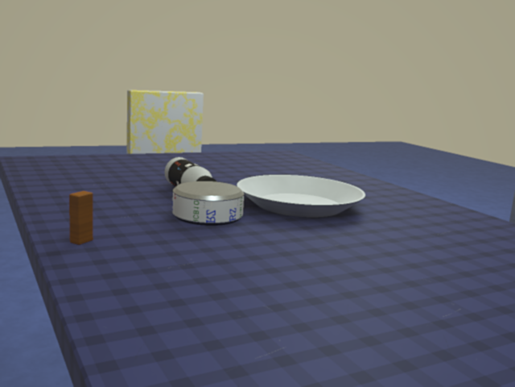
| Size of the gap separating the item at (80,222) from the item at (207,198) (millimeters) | 113 |
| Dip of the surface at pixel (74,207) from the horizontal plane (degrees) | 90 |
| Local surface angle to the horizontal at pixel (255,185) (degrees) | 40 |
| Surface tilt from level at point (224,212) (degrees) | 90 |
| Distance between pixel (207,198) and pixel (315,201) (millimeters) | 199 |
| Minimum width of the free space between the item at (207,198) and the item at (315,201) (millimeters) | 15 |
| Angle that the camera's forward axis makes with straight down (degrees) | 77 |
